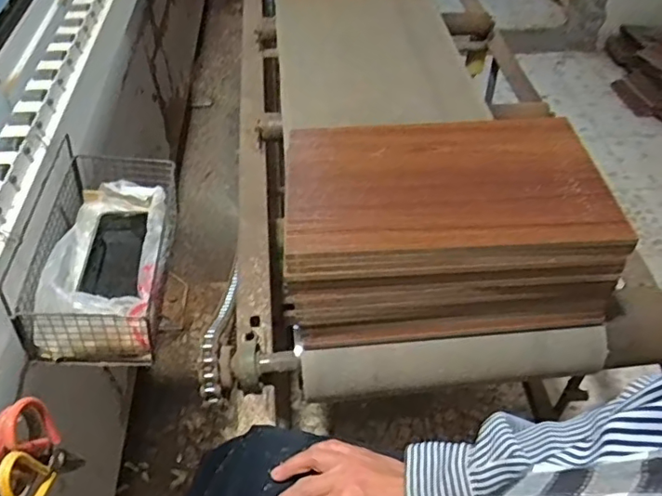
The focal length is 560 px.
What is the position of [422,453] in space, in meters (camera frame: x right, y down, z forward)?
(0.088, 0.197, 0.537)

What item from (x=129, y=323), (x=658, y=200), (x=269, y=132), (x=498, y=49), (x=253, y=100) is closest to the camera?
(x=129, y=323)

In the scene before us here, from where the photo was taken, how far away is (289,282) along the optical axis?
63.6cm

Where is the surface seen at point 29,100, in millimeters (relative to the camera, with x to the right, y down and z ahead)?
(-371, -181, 691)

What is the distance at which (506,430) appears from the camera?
19.74 inches

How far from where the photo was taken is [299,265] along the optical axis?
0.62 meters

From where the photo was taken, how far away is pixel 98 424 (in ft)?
3.79

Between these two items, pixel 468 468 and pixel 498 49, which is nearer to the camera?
pixel 468 468

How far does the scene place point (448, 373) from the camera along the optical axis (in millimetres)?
730

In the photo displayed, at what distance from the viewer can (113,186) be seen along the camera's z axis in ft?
2.52

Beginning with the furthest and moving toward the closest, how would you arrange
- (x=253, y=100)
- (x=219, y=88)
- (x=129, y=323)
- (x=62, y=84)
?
(x=219, y=88) → (x=253, y=100) → (x=62, y=84) → (x=129, y=323)

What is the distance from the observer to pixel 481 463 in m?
0.49

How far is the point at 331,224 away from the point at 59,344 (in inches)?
12.82

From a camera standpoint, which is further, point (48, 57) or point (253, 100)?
point (253, 100)

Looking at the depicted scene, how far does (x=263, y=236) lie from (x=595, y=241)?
520 millimetres

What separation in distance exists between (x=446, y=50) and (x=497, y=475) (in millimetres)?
1076

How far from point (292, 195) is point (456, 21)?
1.00 meters

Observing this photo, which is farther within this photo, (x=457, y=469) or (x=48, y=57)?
(x=48, y=57)

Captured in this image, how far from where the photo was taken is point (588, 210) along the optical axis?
2.150 ft

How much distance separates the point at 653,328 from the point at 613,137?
6.824 feet

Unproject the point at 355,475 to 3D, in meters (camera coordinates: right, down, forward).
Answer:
(0.023, 0.209, 0.517)

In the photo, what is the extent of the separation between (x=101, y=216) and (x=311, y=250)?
13.02 inches

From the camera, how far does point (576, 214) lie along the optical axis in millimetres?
652
